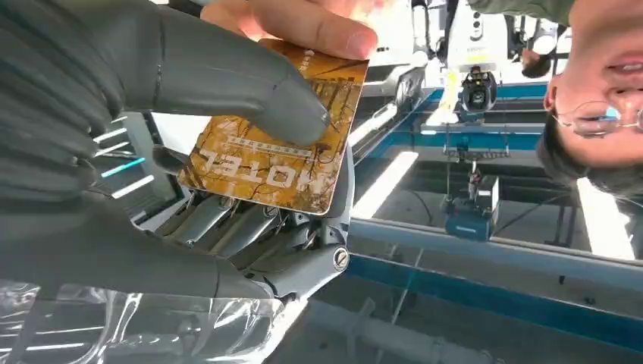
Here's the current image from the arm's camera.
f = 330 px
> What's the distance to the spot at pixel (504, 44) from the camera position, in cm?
Approximately 159.4 centimeters.
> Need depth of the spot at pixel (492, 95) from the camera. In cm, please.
Close to 181.5 centimeters.
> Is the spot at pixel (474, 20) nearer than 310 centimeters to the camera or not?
yes
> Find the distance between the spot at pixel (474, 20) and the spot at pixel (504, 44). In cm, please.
Close to 19.0 centimeters.
